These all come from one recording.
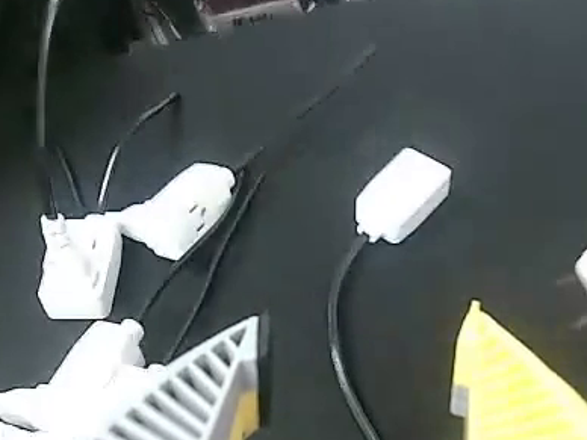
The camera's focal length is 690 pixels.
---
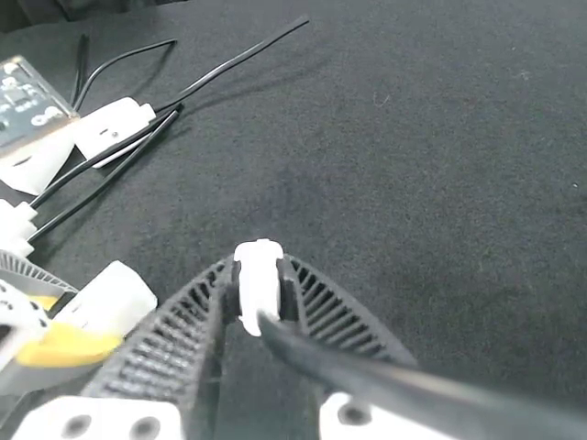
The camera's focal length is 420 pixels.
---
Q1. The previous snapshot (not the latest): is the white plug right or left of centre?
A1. right

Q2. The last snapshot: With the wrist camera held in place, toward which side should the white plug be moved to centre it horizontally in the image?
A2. right

